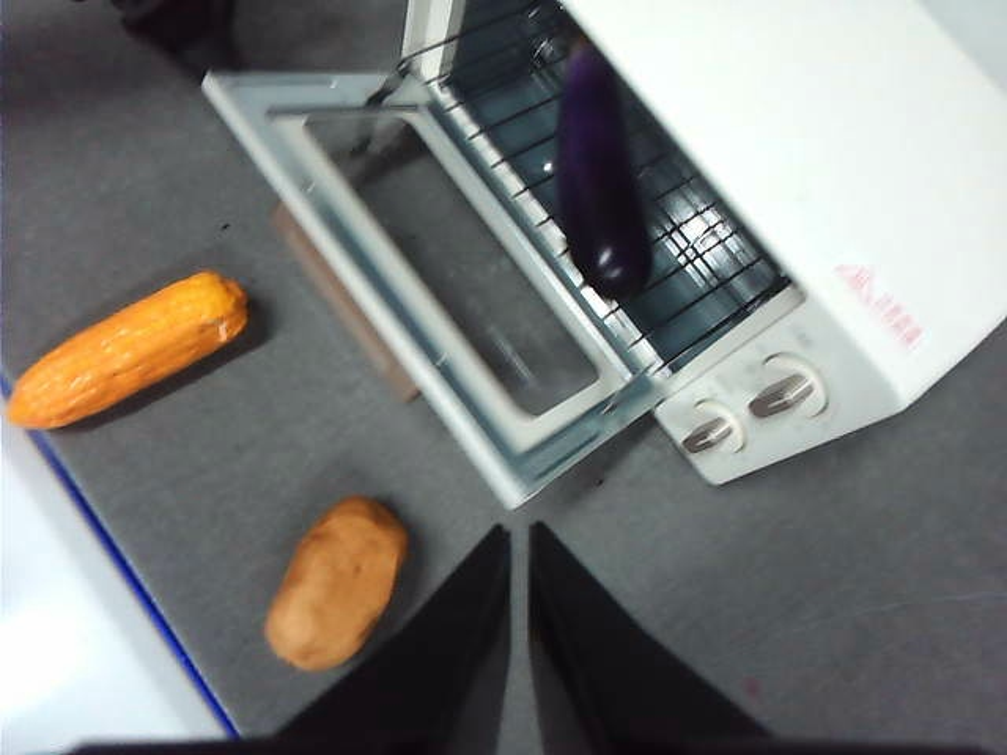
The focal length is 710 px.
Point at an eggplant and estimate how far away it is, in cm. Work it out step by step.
Position in the image: (603, 220)
Opposite edges: (557, 178), (630, 164)
Size in pixels = sqrt((630 - 557)**2 + (178 - 164)**2) = 74 px
Real size ~ 4.4 cm
Depth = focal length * real size / size in pixels = 710 * 4.4 / 74 = 42.2 cm
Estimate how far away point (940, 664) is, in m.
0.495
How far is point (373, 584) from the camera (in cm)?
36.9
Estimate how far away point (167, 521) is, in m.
0.404
